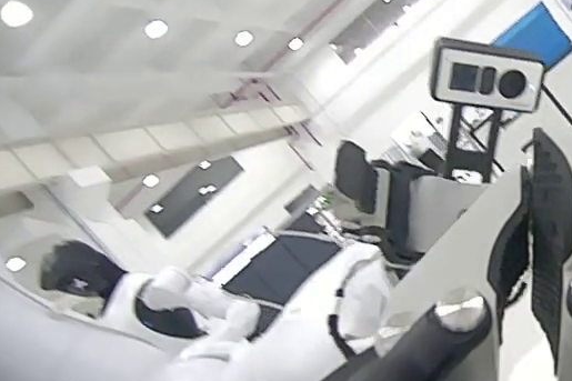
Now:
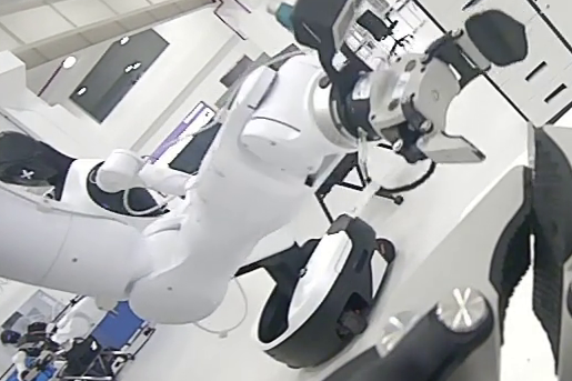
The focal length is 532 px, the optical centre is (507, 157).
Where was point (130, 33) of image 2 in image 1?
[211, 159]
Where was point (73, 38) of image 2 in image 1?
[159, 159]
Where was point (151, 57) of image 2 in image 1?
[226, 181]
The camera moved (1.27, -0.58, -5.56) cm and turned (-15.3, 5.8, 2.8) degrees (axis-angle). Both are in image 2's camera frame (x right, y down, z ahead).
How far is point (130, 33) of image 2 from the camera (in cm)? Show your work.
Match in image 1: (211, 159)
Lens distortion: too large to triangulate
Depth ≈ 560.7 cm
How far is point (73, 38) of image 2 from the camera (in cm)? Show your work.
Match in image 1: (159, 159)
Lens distortion: too large to triangulate
Depth ≈ 501.8 cm
